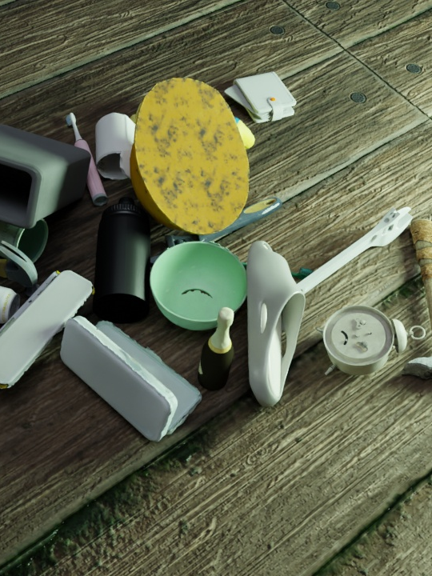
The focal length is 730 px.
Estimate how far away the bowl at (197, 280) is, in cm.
114.0
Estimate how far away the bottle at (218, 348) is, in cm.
102.7
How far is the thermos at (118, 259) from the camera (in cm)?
116.2
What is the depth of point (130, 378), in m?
1.02
